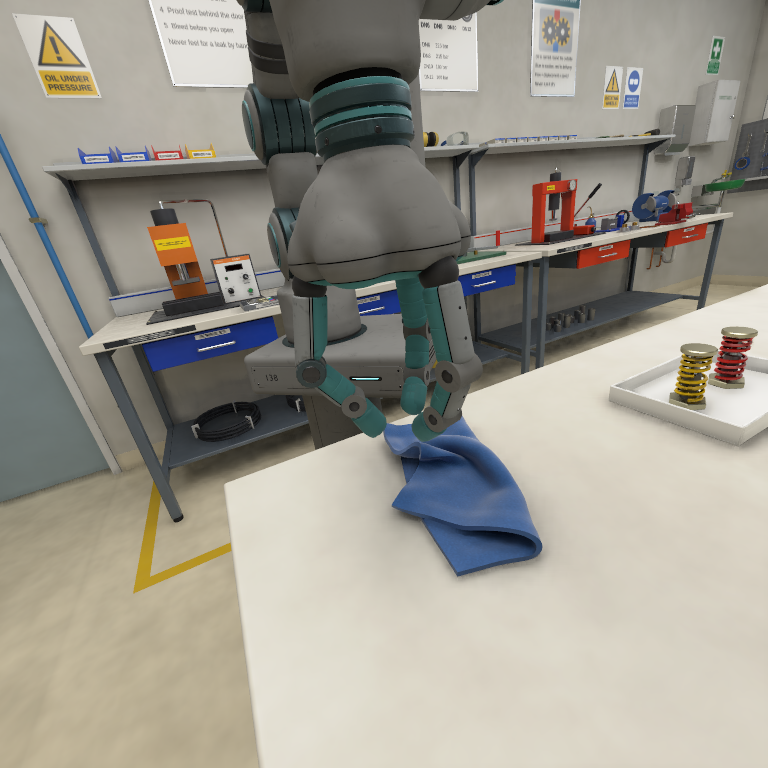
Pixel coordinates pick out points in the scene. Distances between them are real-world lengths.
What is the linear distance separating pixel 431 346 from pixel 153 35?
2.067 meters

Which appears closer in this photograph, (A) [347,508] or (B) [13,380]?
(A) [347,508]

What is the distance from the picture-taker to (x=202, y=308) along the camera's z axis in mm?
1612

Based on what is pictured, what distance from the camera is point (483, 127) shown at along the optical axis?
2.422m

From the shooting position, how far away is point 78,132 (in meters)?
1.582

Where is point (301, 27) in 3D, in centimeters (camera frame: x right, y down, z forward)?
(-4.0, -17.3, 17.4)

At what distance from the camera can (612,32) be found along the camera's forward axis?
2.646 m

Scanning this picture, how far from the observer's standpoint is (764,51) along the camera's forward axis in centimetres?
335.4

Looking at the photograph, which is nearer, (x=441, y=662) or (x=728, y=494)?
(x=441, y=662)

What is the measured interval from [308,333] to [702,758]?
0.296m

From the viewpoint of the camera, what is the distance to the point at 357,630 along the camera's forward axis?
236 millimetres

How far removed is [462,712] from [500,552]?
10.3cm

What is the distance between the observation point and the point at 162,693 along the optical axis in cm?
98.9

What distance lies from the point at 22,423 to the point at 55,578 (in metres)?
0.936

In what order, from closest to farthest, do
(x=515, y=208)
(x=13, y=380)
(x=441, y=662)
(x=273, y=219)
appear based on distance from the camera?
(x=441, y=662), (x=273, y=219), (x=13, y=380), (x=515, y=208)

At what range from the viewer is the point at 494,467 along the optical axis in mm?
326

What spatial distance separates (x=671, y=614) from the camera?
0.220 metres

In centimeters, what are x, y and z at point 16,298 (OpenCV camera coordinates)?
(-175.7, -40.9, 171.8)

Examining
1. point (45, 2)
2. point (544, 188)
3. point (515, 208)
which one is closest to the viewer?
point (45, 2)

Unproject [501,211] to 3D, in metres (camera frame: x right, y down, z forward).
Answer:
(0.880, -1.291, 2.690)

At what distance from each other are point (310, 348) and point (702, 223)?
11.776ft

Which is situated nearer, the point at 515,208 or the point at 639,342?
the point at 639,342

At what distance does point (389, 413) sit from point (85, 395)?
65.39 inches
